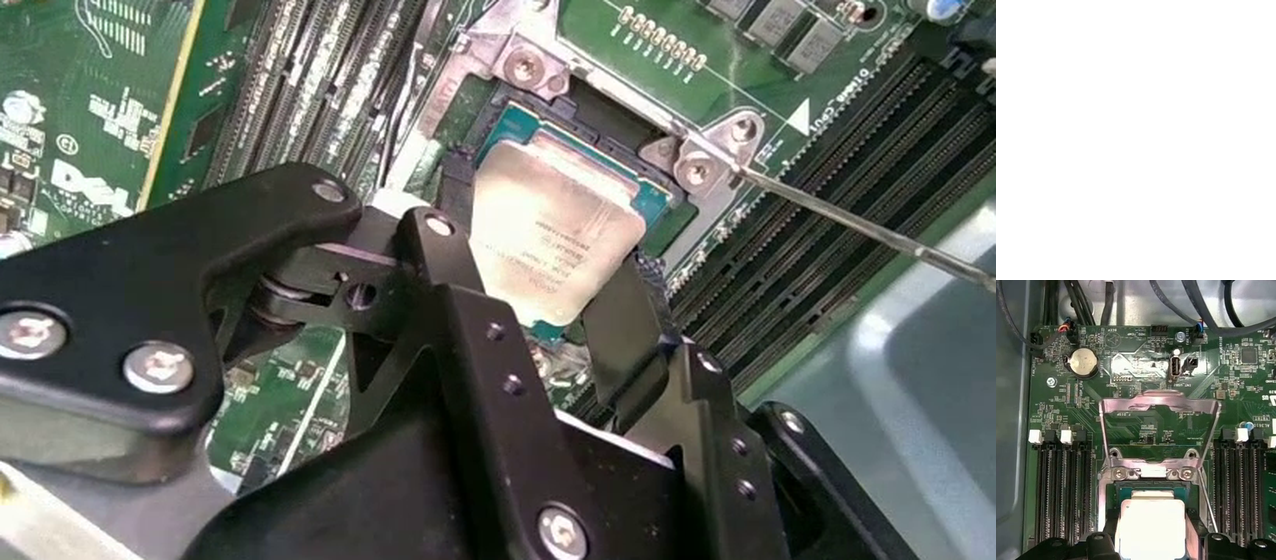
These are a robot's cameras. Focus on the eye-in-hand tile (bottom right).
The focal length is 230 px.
distance the motherboard at (1233, 385) and the surface at (1206, 446)
Report lengths in centimeters. Roughly is fine.
=> 5 centimetres.
Distance from the surface at (1070, 417) to the surface at (1194, 466) (centimeters)? Roughly is fine.
=> 9 centimetres.
How far would I have to move to get from the surface at (1087, 498) to the surface at (1114, 348) in a straight line (centimeters)? Roughly is fine.
=> 11 centimetres.
Say the depth of the motherboard at (1233, 385). Report lengths in centimeters. Roughly is fine.
=> 17 centimetres.
Compute the norm of the vector from the surface at (1211, 457) to the surface at (1187, 336). Report lengths in centimeters. Roughly is fine.
=> 9 centimetres.
Determine whether the surface at (1211, 457) is located at a distance greater than 20 centimetres from the camera. Yes or no?
=> No.
Tell me the distance from the viewpoint to the surface at (1206, 446). Report lengths in centimeters. Roughly is fine.
=> 16 centimetres.
